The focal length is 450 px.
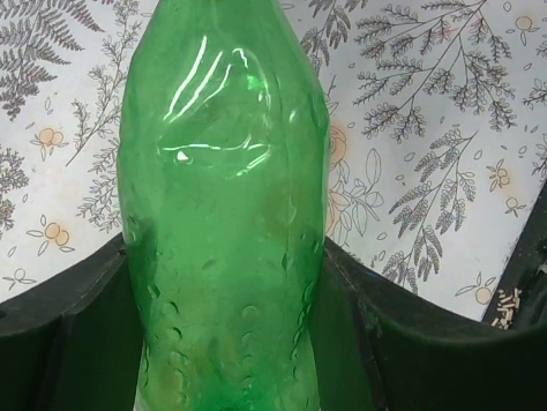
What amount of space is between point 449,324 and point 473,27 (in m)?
0.25

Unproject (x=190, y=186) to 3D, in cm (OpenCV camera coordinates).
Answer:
(-1.8, -0.4, 9.5)

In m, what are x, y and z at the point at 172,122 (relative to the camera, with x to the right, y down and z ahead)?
(-0.021, -0.018, 0.094)

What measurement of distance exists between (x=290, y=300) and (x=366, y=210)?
154 millimetres

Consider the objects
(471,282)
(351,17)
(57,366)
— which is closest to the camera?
(57,366)

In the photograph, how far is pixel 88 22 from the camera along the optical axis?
285 mm

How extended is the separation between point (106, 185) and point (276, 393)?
189 millimetres

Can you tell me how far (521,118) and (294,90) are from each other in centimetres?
21.0

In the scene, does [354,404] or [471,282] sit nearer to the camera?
[354,404]

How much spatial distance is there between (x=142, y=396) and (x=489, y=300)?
0.19m

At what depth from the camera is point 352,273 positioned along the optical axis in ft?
0.34

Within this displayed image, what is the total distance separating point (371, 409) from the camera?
0.256 ft

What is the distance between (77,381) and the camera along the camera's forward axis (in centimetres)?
7.8

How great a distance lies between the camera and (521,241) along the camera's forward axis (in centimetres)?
25.2

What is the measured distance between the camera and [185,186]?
9.6 cm

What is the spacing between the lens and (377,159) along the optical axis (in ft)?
0.85

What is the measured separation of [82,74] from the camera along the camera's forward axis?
278 millimetres

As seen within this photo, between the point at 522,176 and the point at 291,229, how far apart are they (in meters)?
0.20

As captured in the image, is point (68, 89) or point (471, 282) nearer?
point (471, 282)

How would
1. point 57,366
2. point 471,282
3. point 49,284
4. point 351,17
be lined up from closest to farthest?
point 57,366 < point 49,284 < point 471,282 < point 351,17

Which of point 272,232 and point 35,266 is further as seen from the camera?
point 35,266

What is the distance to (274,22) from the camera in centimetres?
10.2

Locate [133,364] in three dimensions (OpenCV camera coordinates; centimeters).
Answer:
(-3.7, 4.2, 11.9)
